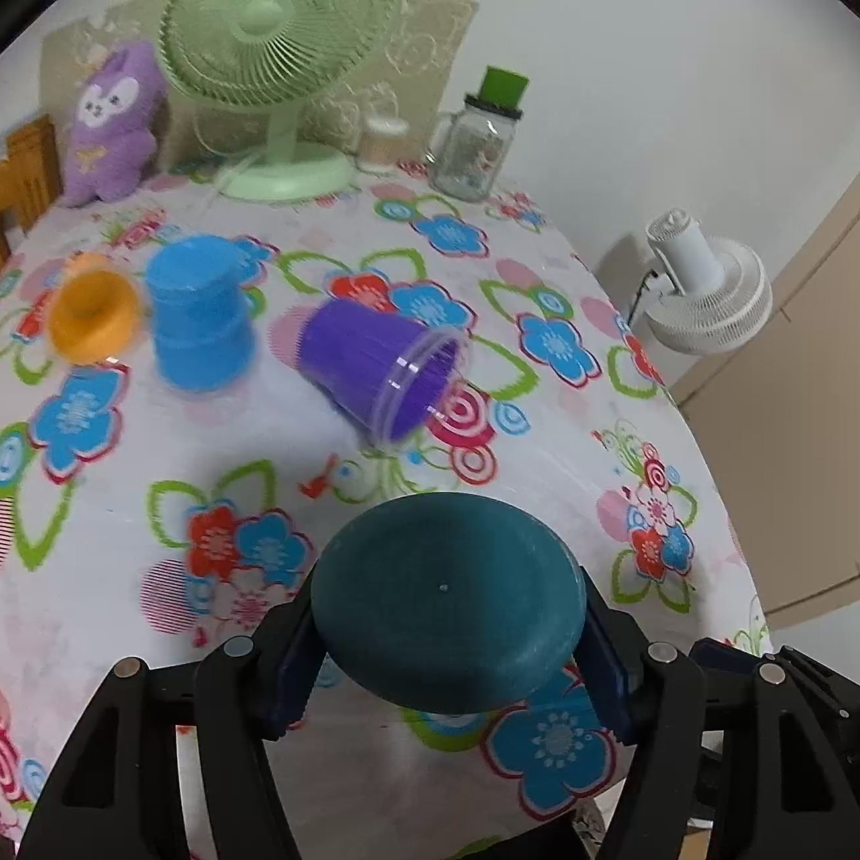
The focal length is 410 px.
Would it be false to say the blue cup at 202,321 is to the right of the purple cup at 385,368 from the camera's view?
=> yes
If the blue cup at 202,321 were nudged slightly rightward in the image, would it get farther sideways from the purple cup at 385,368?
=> no
